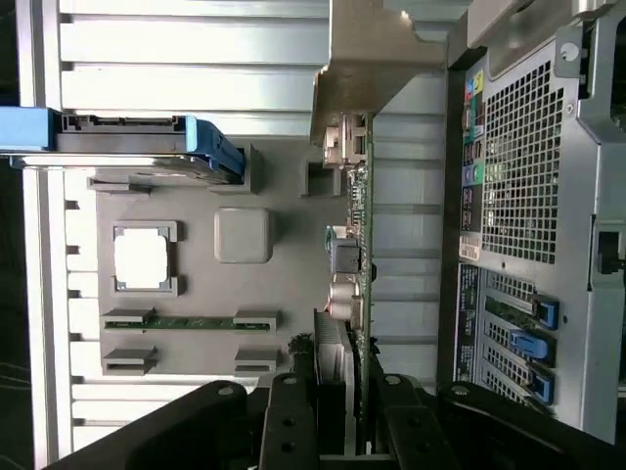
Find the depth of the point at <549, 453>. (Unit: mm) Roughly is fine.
78
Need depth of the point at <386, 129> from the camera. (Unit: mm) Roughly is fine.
334
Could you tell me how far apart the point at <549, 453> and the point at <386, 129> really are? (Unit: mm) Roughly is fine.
292
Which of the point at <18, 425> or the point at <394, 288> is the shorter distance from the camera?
point at <394, 288>
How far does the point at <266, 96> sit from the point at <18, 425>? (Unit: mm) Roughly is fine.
1519
